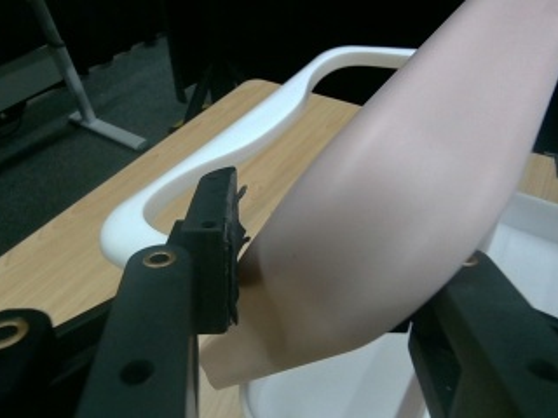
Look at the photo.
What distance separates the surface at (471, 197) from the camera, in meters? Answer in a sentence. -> The surface at (471, 197) appears at a camera distance of 0.07 meters.
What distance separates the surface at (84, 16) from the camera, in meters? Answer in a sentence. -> The surface at (84, 16) appears at a camera distance of 2.02 meters.
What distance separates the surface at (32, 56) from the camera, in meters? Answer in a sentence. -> The surface at (32, 56) appears at a camera distance of 1.51 meters.
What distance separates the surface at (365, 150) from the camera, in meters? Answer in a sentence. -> The surface at (365, 150) appears at a camera distance of 0.07 meters.
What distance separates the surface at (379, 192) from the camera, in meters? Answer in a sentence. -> The surface at (379, 192) appears at a camera distance of 0.07 meters.
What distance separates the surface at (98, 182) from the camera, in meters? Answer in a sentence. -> The surface at (98, 182) appears at a camera distance of 1.50 meters.
